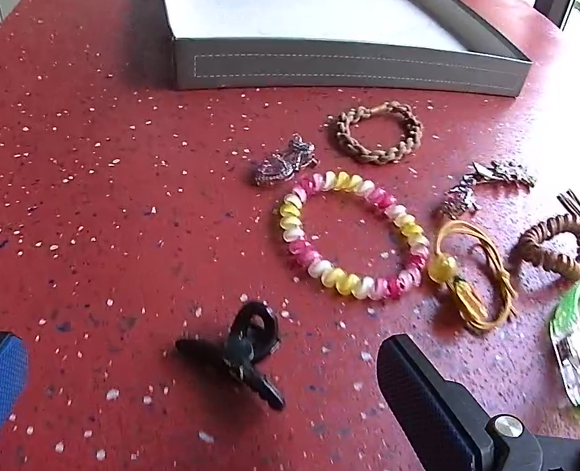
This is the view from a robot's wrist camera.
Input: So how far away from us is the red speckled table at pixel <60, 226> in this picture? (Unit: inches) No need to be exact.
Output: 7 inches
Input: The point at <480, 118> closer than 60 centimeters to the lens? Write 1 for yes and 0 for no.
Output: 1
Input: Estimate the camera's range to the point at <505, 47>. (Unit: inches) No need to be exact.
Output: 12 inches
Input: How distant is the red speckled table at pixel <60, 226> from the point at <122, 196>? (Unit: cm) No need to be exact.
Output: 3 centimeters
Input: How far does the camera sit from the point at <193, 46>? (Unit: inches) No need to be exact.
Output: 9 inches
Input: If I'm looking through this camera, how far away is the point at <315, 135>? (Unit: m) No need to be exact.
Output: 0.24 meters
